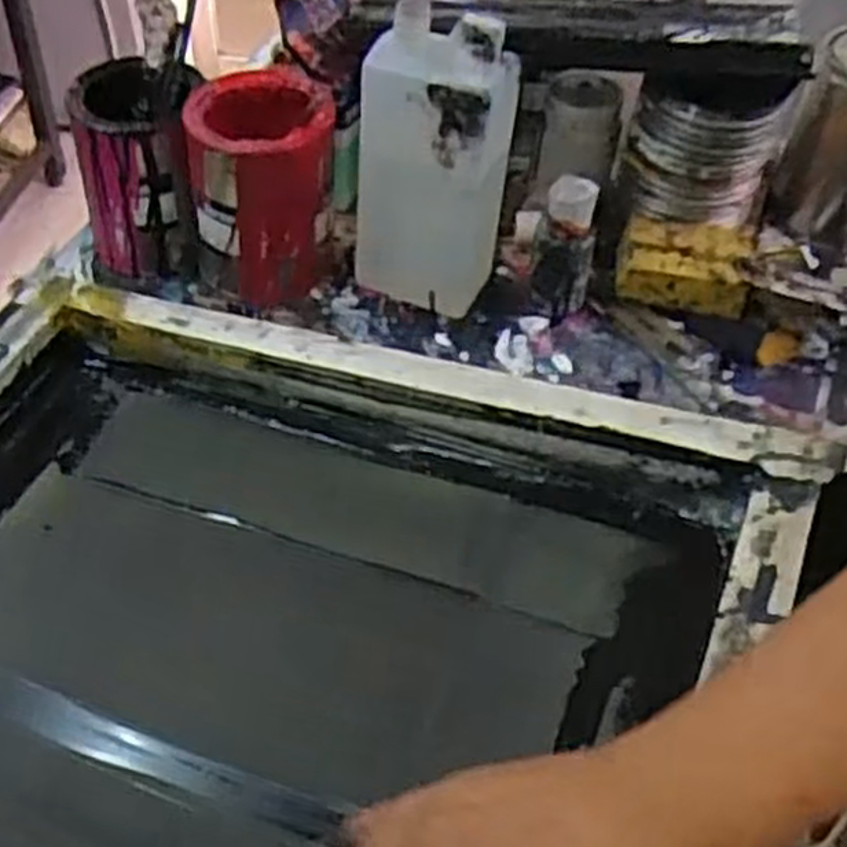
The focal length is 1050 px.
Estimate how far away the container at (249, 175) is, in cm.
80.5
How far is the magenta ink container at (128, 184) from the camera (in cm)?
85.0
